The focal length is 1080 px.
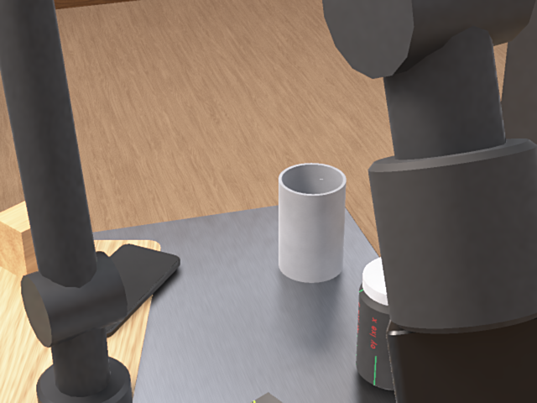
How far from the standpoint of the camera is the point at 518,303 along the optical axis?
443mm

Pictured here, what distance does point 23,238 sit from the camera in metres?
1.114

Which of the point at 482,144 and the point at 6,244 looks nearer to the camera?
the point at 482,144

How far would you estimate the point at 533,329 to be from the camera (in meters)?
0.456

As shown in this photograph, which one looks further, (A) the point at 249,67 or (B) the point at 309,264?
(A) the point at 249,67

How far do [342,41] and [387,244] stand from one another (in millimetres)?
90

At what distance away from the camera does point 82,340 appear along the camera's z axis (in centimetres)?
89.9

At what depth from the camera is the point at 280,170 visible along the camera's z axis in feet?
9.944

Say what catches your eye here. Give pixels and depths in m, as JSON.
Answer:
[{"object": "mug", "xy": [311, 222], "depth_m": 1.104}]

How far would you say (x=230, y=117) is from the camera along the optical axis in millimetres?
3329

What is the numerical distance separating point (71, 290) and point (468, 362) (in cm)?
47.8

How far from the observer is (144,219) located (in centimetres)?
280.5

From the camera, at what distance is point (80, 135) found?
3.229 m

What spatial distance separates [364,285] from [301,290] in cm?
17.9

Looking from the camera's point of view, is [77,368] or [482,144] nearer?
[482,144]

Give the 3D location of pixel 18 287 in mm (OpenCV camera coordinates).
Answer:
(-262, 90, 1132)

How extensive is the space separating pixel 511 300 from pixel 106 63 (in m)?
3.370

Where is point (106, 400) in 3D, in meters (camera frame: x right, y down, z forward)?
(-0.139, 0.169, 0.923)
